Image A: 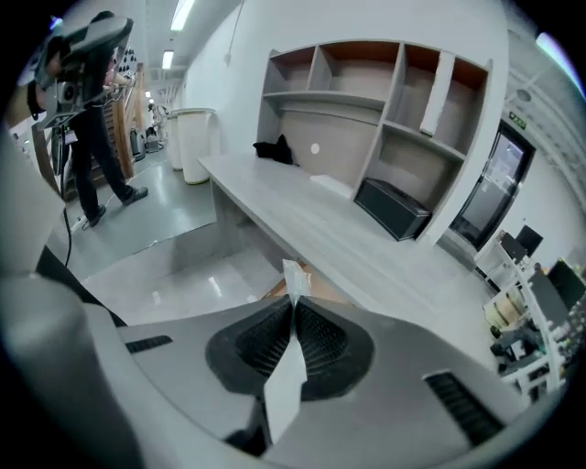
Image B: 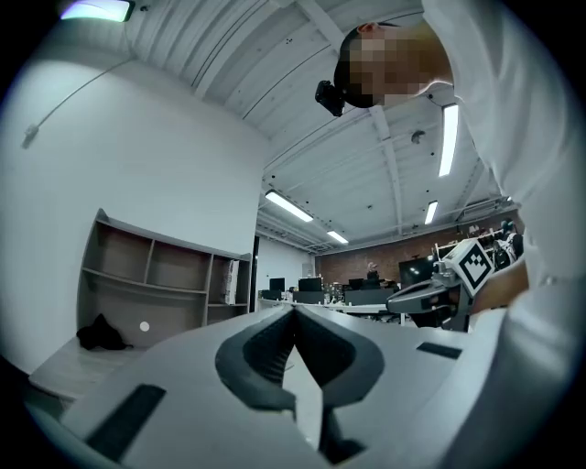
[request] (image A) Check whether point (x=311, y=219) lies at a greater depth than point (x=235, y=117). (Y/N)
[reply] N
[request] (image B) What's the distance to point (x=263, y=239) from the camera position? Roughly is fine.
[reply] 4.70 m
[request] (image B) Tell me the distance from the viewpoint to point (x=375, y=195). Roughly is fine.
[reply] 2.80 m
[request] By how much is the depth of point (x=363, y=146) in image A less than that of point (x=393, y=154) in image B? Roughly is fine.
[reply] 1.08 m
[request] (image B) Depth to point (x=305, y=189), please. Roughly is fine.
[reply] 2.73 m
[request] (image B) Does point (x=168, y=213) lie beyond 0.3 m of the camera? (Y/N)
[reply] Y
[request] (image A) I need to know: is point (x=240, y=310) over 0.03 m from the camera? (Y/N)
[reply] Y
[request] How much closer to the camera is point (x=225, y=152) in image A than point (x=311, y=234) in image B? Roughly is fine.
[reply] 3.60 m
